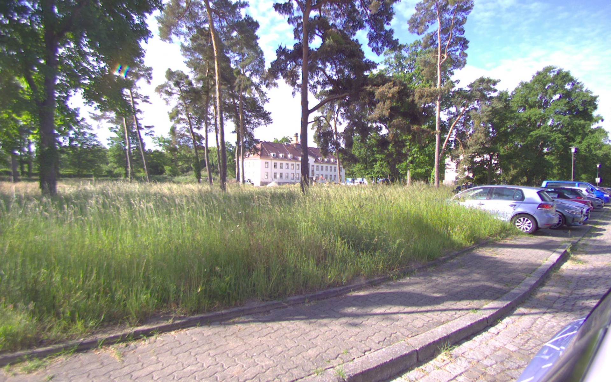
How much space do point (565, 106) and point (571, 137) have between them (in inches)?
521

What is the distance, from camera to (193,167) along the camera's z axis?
5190cm

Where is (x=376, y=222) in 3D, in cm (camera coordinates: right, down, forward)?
(138, 63, 582)

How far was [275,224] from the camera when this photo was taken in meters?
5.31

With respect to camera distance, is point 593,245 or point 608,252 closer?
point 608,252

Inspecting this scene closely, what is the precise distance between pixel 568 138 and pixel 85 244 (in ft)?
277

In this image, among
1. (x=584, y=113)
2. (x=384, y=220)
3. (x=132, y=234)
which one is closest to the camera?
(x=132, y=234)

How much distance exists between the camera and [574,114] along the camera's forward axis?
68523 mm

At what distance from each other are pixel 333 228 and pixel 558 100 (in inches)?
3275

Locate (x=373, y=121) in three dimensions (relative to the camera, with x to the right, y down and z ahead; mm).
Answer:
(3696, -3270, 16266)

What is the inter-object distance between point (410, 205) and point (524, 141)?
78.7 metres

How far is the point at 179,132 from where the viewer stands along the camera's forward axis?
54964mm

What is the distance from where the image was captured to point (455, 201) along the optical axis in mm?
8240

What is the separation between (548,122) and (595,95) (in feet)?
29.6

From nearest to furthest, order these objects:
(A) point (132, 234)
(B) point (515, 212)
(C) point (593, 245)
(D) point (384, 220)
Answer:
1. (A) point (132, 234)
2. (D) point (384, 220)
3. (C) point (593, 245)
4. (B) point (515, 212)

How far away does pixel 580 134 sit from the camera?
6362cm

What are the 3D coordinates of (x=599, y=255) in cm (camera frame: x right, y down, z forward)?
(655, 143, 694)

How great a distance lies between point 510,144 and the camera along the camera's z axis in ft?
237

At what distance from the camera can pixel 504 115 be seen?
6114cm

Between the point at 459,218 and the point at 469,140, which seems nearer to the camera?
the point at 459,218

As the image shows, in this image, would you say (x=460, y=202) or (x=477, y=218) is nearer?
(x=460, y=202)

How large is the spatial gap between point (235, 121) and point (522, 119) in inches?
2648

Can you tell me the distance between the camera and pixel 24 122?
15.1 meters
